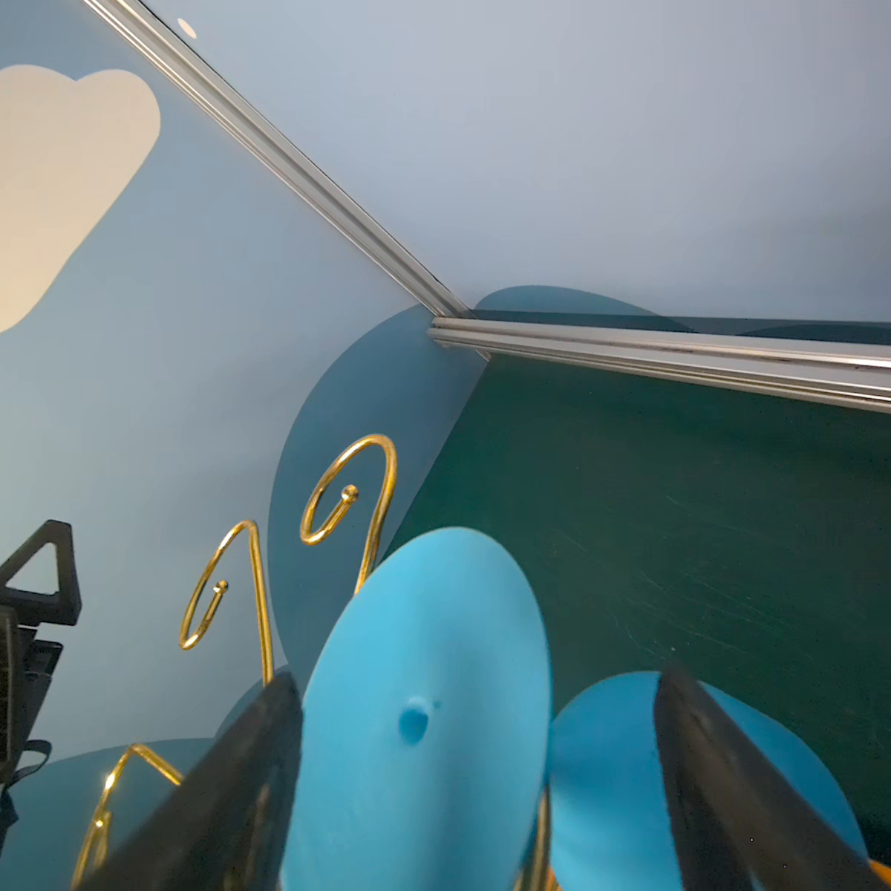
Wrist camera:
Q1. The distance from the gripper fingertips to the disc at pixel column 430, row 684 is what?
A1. 1.1 cm

